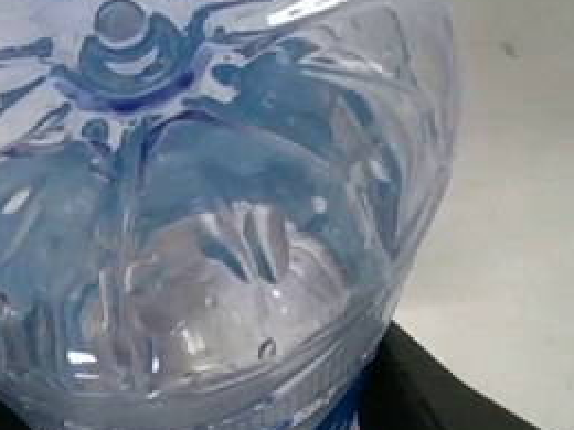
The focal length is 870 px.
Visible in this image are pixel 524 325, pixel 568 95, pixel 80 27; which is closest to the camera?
pixel 80 27

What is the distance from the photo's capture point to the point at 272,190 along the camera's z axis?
0.335 ft

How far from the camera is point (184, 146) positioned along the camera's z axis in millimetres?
104

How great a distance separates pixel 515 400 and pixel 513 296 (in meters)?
0.07

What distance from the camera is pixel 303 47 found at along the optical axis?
0.11 metres

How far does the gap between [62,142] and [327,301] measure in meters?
0.04

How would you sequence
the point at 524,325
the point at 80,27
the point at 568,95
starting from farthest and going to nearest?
the point at 524,325 → the point at 568,95 → the point at 80,27

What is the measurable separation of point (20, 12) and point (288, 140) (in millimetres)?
39

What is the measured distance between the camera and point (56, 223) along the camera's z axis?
0.327ft

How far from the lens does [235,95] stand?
0.353ft

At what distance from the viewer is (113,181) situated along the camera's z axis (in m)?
0.10

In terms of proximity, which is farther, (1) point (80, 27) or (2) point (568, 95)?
(2) point (568, 95)

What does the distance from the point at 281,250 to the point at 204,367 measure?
1.6 centimetres

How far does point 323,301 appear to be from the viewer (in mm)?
100

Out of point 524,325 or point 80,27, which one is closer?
point 80,27

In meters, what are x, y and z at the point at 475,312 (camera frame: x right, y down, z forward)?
(0.076, 0.039, 0.353)

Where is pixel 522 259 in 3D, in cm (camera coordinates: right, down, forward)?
(8.7, 1.6, 32.5)

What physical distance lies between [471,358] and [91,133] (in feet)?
0.97

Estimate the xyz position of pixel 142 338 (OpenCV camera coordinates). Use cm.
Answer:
(-1.6, 1.4, 9.6)

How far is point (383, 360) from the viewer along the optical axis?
12.1 centimetres

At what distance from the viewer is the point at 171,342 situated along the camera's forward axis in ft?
0.31
